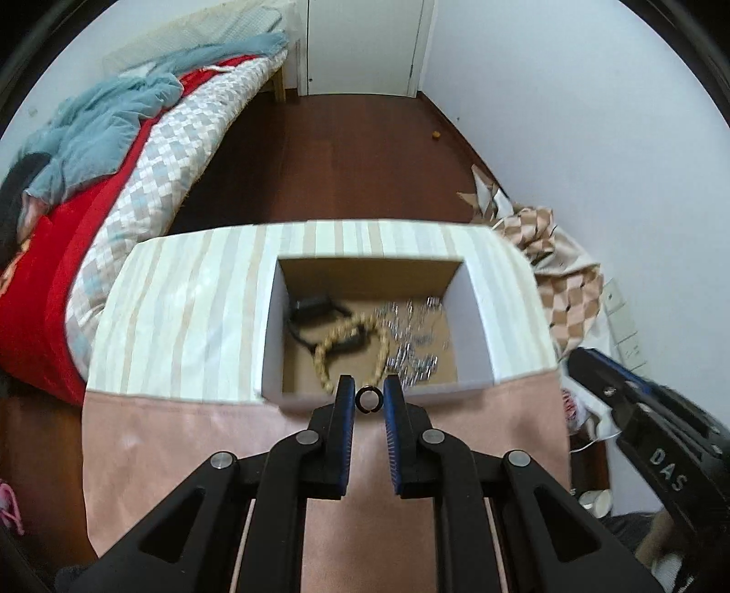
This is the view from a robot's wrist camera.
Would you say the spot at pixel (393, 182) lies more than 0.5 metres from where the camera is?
yes
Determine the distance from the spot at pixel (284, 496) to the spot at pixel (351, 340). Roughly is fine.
roughly 0.21 metres
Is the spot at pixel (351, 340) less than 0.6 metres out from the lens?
yes
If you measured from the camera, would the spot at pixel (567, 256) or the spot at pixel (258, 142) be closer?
the spot at pixel (567, 256)
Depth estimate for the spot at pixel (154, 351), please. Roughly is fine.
roughly 0.24 metres
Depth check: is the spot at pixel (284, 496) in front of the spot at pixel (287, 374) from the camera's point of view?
yes
